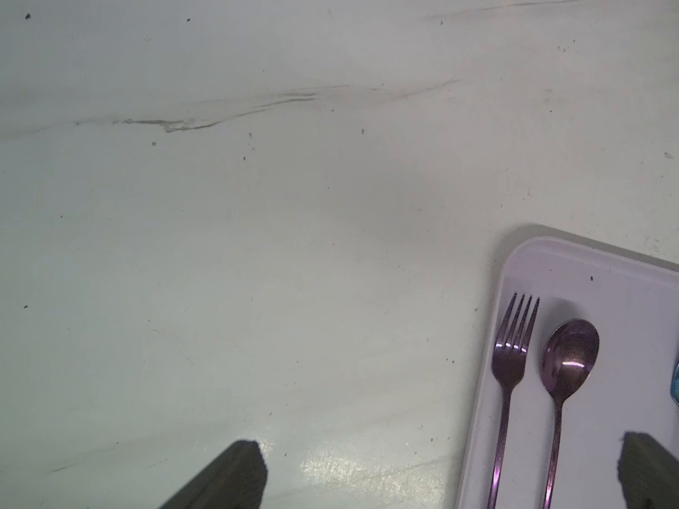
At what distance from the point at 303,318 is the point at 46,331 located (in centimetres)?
14.2

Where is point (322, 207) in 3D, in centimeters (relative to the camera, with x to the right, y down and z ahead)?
(-0.8, -3.0, 25.2)

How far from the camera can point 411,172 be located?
0.252m

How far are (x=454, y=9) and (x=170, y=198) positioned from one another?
0.232 m

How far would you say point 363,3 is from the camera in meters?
0.260

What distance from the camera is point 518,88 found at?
254 mm

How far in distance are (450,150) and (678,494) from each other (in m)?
0.224

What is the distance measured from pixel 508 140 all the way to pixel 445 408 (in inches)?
7.22

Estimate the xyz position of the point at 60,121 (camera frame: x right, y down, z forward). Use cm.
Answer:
(-16.2, -7.6, 26.0)

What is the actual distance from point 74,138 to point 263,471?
24.1cm

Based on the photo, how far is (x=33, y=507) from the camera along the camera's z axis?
24.7 cm

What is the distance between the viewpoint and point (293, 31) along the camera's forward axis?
0.851 feet

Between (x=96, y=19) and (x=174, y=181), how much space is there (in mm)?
107

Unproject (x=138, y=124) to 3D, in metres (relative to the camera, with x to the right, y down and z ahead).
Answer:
(-0.120, -0.076, 0.258)

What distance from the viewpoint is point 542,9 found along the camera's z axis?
257 mm

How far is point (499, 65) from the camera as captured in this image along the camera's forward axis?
255 millimetres

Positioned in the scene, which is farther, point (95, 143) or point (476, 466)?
point (95, 143)

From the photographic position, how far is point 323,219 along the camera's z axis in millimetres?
252

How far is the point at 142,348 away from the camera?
25.1 centimetres
